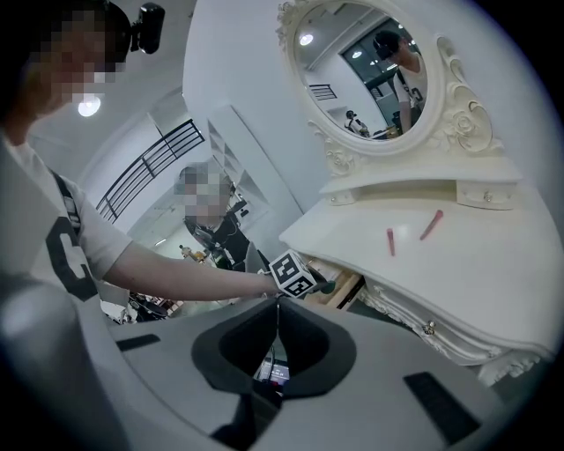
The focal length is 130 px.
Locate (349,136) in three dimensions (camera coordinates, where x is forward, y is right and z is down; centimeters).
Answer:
(44.3, 29.3, -39.9)

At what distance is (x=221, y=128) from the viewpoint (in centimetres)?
97.7

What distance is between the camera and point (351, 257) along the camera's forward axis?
1.062ft

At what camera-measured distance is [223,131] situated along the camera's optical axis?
99.0 cm

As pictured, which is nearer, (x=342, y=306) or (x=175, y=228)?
(x=342, y=306)

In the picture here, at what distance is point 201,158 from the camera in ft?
9.043

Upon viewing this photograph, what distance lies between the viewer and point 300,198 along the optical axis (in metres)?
1.235

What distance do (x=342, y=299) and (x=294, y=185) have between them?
1017 mm

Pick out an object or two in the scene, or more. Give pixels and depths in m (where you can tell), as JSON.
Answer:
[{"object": "oval mirror", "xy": [366, 76]}, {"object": "pink sticks", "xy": [390, 242], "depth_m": 0.274}]

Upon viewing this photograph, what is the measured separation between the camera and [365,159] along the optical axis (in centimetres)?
45.7

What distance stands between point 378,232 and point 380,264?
122 millimetres

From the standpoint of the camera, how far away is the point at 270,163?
1.176 metres

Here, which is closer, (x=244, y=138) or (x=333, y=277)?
(x=333, y=277)

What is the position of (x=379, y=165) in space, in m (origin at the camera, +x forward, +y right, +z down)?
(0.420, 0.398, -0.265)

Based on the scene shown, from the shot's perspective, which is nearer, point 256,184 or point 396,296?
point 396,296

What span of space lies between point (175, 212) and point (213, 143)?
314.8cm

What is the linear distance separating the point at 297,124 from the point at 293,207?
789 mm

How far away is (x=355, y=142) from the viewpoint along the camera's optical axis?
0.429 metres
